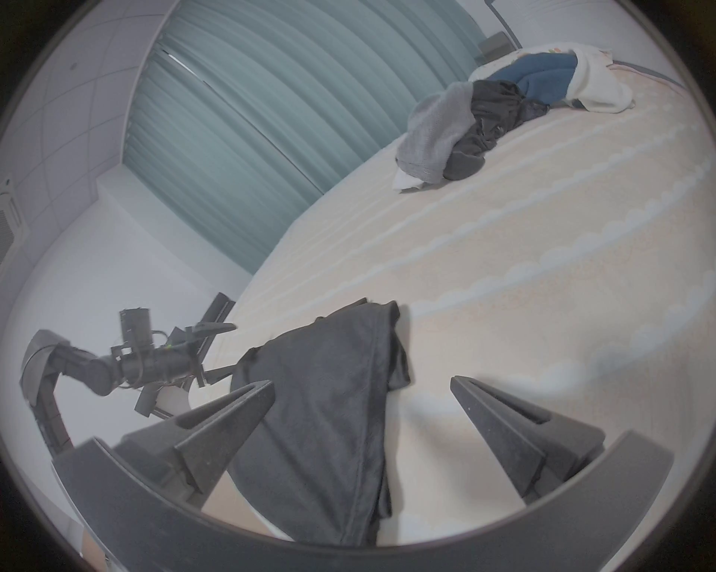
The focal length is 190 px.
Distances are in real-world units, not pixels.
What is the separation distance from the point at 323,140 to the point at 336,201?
842 millimetres

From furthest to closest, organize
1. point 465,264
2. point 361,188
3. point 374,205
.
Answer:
1. point 361,188
2. point 374,205
3. point 465,264

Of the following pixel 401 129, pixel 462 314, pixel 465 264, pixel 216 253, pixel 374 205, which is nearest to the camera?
pixel 462 314

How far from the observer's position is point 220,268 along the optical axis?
213.0cm

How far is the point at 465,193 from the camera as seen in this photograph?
0.21 m

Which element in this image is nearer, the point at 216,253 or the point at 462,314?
the point at 462,314

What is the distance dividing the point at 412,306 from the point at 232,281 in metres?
2.63

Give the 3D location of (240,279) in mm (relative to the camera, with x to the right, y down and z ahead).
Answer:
(-1537, -91, 2299)

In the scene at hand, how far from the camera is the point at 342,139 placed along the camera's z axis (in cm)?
119.4

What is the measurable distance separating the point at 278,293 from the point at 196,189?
211.7 cm

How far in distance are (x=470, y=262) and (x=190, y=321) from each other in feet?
8.79

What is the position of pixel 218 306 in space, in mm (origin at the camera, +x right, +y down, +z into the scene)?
(-1680, 250, 2024)

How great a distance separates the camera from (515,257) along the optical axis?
123 mm

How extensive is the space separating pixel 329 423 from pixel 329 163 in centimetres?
161.6

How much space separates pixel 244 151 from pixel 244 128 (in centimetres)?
19.6

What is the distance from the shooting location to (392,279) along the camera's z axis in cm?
21.2

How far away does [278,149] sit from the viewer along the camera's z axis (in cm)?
128.9

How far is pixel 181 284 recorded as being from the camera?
1.80m

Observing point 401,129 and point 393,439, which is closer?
point 393,439

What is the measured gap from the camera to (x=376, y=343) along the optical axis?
0.15 metres

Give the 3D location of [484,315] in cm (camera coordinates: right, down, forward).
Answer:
(8.8, 2.0, 11.8)

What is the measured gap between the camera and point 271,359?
252mm

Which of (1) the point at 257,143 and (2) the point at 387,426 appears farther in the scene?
(1) the point at 257,143
